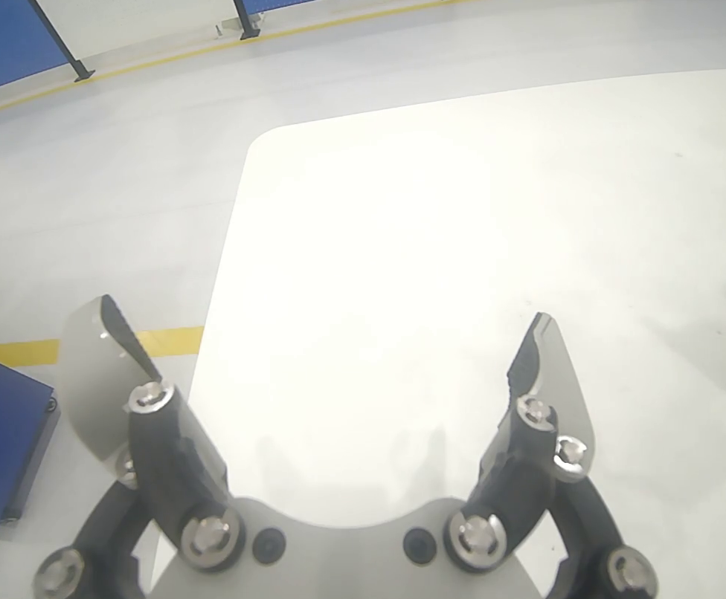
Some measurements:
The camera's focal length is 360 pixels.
Q: Which object, the spot at pixel (248, 62) or the spot at pixel (535, 89), has more distance to the camera?
a. the spot at pixel (248, 62) b. the spot at pixel (535, 89)
A: a. the spot at pixel (248, 62)
Q: Distance of the spot at pixel (710, 518) from the lens?
a. 0.1 metres b. 0.2 metres
A: b. 0.2 metres
Q: Next, the distance between the spot at pixel (1, 90) and the spot at pixel (535, 89).
a. 4.6 metres b. 7.1 metres
A: a. 4.6 metres
